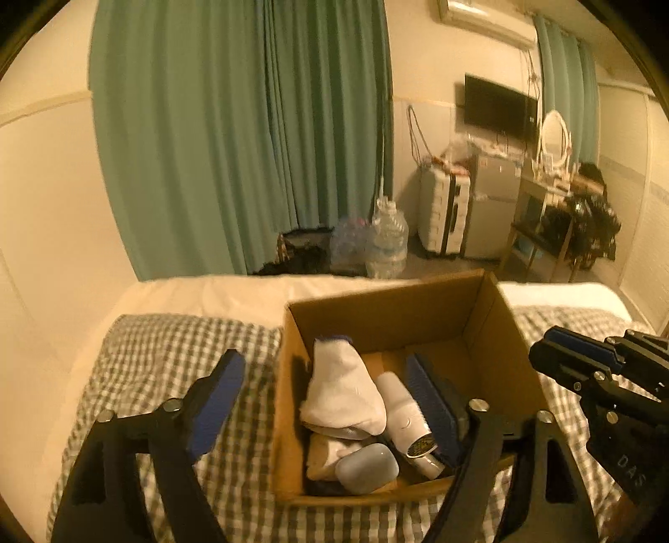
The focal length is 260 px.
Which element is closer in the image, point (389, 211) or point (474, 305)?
point (474, 305)

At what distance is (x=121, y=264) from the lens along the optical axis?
522mm

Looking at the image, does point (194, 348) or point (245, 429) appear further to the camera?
point (194, 348)

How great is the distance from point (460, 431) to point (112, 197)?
0.779m

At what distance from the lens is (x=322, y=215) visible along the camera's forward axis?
212.7 centimetres

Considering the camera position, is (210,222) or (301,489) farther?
(210,222)

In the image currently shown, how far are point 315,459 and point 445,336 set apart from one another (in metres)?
0.221

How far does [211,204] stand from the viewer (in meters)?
1.082

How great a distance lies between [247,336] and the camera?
0.360 metres

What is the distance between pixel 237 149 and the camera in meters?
1.211

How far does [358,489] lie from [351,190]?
1.971 m

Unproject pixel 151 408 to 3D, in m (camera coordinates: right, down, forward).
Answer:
(-0.218, 0.156, 0.245)

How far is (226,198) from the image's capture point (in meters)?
1.201

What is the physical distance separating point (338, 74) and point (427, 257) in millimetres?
1487

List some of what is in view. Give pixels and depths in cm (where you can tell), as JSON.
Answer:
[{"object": "white sock", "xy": [343, 389], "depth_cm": 18.8}, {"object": "open cardboard box", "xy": [376, 318], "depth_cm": 27.9}, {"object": "small fridge", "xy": [494, 209], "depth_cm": 150.0}, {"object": "pale blue pouch", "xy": [368, 468], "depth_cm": 15.8}, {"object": "mirror", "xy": [555, 140]}, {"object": "checked bedspread", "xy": [167, 355], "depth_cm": 31.5}]

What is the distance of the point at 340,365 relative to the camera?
19.5cm

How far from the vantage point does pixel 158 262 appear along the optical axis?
750 millimetres

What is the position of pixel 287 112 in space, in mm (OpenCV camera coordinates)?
(-277, -1292, 1592)
